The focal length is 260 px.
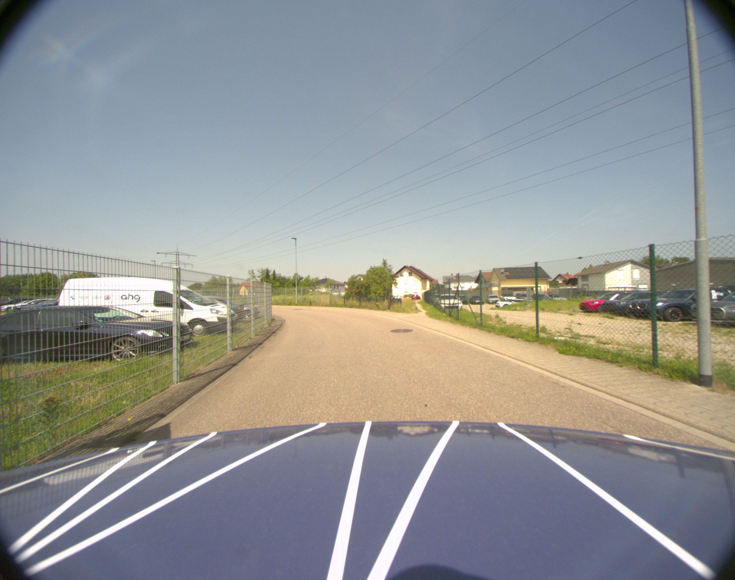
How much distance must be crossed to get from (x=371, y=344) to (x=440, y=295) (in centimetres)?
1098

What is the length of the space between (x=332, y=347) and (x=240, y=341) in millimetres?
3420

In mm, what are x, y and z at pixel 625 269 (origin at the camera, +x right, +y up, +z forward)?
(50390, 4586, 50635)

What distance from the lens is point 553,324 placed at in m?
14.0

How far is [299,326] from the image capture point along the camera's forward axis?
13.3 m

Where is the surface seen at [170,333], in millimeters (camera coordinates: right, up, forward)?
(-3474, -716, 4527)

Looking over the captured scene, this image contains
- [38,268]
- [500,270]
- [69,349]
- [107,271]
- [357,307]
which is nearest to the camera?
[38,268]

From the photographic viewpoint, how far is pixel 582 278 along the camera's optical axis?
193 ft

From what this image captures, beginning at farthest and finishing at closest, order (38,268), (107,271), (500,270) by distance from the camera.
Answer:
(500,270), (107,271), (38,268)

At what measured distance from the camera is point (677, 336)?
9.97 metres

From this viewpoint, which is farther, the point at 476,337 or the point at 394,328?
the point at 394,328

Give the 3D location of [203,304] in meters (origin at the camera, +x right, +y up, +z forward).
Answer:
(-3.62, -0.25, 5.63)

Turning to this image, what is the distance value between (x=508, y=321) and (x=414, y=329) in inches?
295

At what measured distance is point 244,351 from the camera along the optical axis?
7.76m

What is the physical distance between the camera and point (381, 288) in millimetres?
51902

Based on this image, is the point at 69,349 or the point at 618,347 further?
the point at 618,347

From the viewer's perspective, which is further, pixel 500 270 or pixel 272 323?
pixel 500 270

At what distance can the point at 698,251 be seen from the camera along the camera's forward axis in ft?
11.4

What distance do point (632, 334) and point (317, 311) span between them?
18897 mm

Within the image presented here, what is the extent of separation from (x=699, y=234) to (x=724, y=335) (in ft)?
33.3

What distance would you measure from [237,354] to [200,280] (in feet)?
8.77

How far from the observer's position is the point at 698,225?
3451 mm

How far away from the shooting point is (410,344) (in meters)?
7.95
